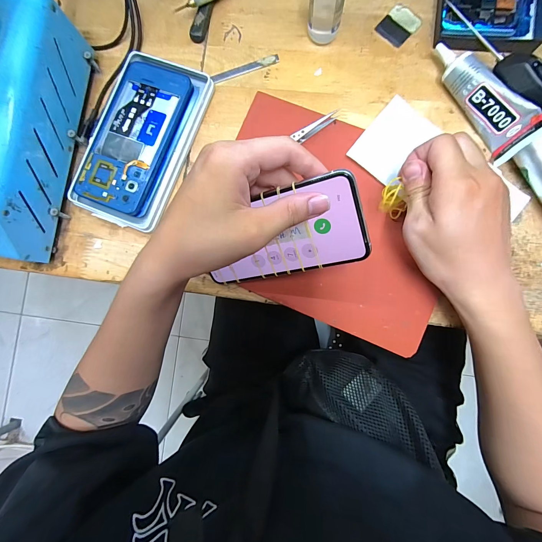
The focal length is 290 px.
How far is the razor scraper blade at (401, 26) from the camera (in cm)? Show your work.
Opposite edges: (411, 11), (384, 39)
Physical size ≈ 4.2 cm
Apparent size = √((411 − 384)² + (39 − 11)²) = 39 px
Depth = focal length × physical size ÷ apparent size = 290 × 4.2 ÷ 39 = 31.2 cm
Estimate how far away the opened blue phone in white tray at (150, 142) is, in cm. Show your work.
Opposite edges: (175, 63), (108, 221)
Physical size ≈ 18.7 cm
Apparent size = √((175 − 108)² + (221 − 63)²) = 172 px
Depth = focal length × physical size ÷ apparent size = 290 × 18.7 ÷ 172 = 31.5 cm
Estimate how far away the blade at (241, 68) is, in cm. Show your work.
Opposite edges: (212, 80), (278, 58)
Physical size ≈ 7.7 cm
Apparent size = √((278 − 212)² + (80 − 58)²) = 70 px
Depth = focal length × physical size ÷ apparent size = 290 × 7.7 ÷ 70 = 31.9 cm
